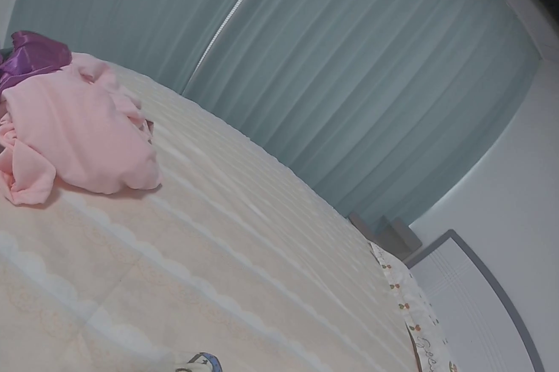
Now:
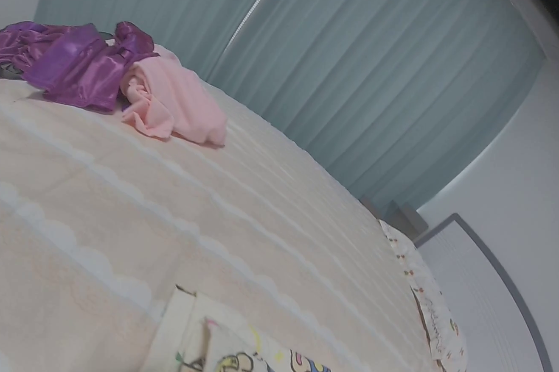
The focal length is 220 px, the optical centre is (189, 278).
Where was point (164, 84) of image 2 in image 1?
[42, 114]
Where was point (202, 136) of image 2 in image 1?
[111, 184]
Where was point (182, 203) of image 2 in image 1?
[16, 359]
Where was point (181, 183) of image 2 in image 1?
[32, 304]
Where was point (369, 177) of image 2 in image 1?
[359, 193]
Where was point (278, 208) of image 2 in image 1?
[226, 293]
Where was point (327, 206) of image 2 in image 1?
[311, 250]
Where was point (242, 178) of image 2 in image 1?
[171, 247]
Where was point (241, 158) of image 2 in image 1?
[183, 205]
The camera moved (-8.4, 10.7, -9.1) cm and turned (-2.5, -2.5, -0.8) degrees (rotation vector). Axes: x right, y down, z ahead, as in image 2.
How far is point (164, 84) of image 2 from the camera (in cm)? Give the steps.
Same point in image 1: (42, 114)
Lens distortion: too large to triangulate
Depth ~ 22.7 cm
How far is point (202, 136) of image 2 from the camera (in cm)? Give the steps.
Same point in image 1: (111, 184)
Lens distortion: too large to triangulate
Depth ~ 28.2 cm
